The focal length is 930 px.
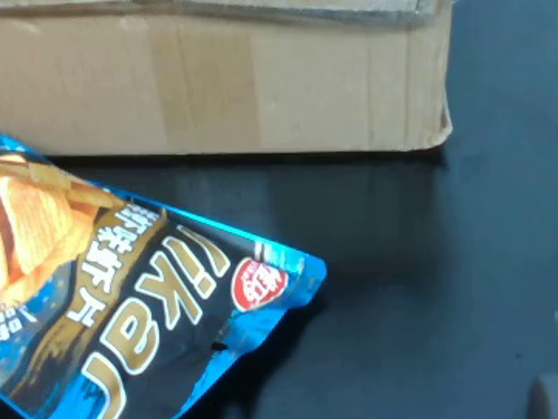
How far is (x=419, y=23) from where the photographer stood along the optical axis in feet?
1.499

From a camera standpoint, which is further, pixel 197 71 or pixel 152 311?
pixel 197 71

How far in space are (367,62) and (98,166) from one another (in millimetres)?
166

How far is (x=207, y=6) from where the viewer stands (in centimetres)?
45.8

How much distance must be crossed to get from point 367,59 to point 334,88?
2.6 centimetres

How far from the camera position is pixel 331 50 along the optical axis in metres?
0.474

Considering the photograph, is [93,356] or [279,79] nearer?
[93,356]

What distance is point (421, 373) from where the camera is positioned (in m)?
0.420

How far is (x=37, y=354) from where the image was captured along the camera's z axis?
0.395 metres

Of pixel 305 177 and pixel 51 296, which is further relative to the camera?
pixel 305 177

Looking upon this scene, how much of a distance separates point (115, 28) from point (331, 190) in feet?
0.462

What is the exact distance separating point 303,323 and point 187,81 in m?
0.145

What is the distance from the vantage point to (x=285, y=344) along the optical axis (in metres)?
0.436

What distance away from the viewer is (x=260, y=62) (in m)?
0.484

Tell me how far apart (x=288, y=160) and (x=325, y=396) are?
16.0 cm

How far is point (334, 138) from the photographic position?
0.521 m

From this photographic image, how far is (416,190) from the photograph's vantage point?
1.660 ft

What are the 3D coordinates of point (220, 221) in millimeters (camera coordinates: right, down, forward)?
(-31, 7, 497)

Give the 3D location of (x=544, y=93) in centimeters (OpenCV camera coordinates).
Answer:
(16.2, -7.1, 56.2)

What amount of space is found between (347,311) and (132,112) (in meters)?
0.166

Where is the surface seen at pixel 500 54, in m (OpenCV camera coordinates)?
(0.142, -0.099, 0.593)
